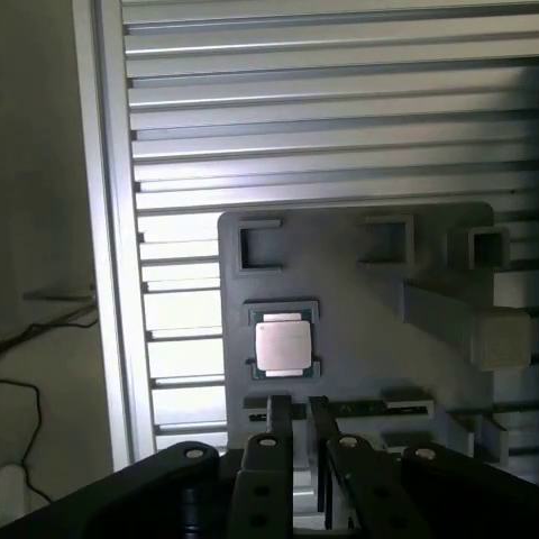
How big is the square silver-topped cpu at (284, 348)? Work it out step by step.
Real size ≈ 4.1 cm
Endpoints: (256, 348), (311, 348)
Apparent size = 311 − 256 = 55 px
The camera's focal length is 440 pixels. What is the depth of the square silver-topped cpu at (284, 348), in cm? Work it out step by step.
Distance = focal length × real size / apparent size = 440 × 4.1 / 55 = 32.8 cm
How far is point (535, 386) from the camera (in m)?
0.36
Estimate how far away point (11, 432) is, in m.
1.21
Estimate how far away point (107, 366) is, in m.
0.35
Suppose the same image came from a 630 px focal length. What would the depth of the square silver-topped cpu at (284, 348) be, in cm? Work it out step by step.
Distance = focal length × real size / apparent size = 630 × 4.1 / 55 = 47.0 cm
